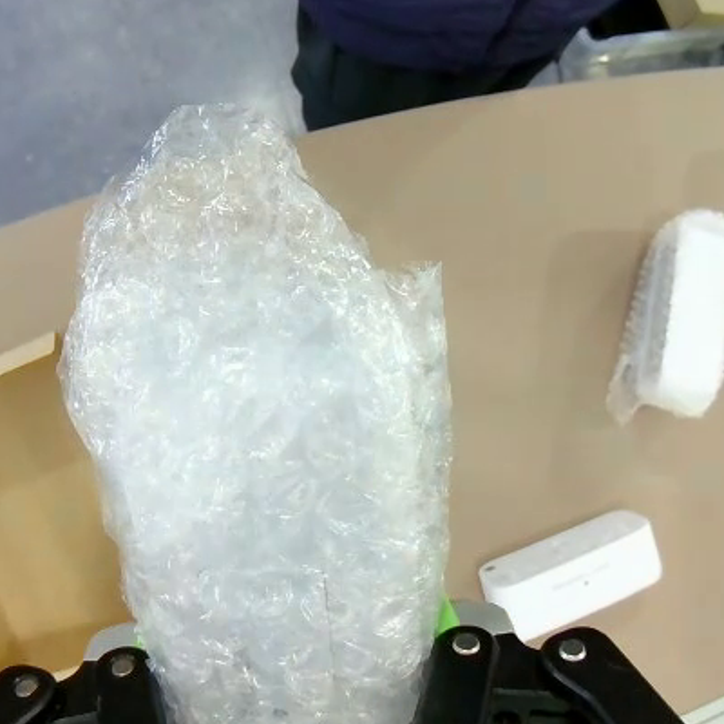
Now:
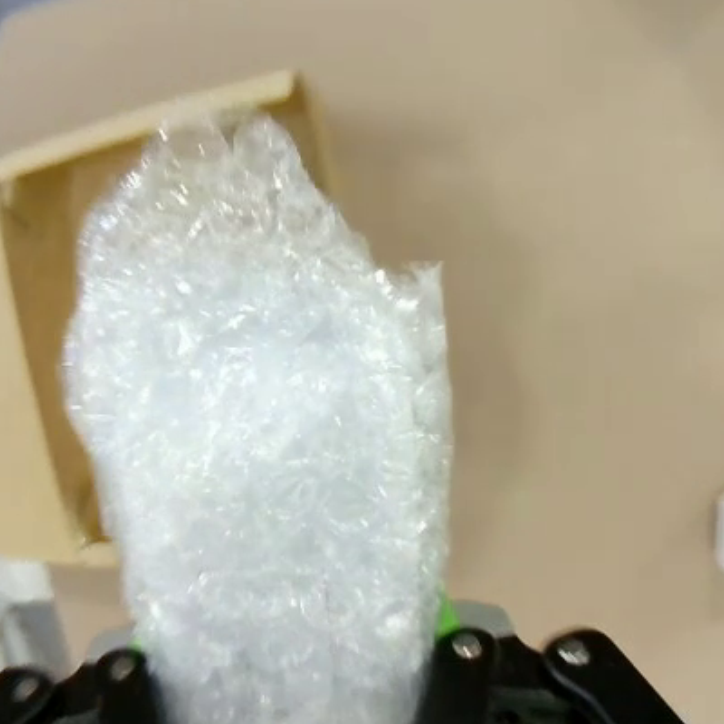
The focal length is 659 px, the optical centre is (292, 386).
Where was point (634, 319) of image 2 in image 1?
hidden
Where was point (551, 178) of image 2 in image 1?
hidden
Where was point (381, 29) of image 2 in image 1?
hidden
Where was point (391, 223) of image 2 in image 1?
hidden
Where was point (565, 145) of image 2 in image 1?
hidden
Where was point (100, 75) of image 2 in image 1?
out of view
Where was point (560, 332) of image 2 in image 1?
hidden
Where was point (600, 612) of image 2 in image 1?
hidden
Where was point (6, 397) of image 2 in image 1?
out of view
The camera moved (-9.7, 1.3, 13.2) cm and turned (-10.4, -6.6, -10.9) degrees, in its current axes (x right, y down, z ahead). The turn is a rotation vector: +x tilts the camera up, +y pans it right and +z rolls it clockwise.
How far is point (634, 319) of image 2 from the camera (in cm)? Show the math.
Match in image 1: hidden, so can't triangulate
Estimated depth ≈ 37.0 cm
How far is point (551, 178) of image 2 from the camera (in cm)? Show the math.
Match in image 1: hidden, so can't triangulate
Estimated depth ≈ 36.4 cm
